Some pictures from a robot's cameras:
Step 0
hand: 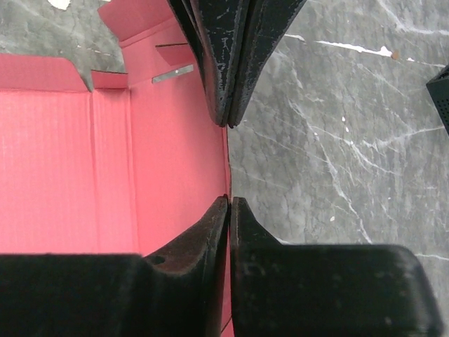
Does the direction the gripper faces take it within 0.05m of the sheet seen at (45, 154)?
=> No
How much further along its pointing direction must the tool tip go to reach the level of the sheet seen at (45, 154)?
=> 0.044m along the approach axis.
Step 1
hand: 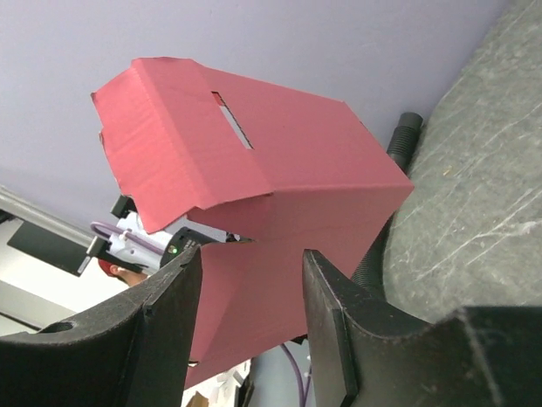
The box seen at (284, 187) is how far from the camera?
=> Around 0.152m.
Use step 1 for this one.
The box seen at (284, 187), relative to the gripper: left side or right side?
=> Looks like right.
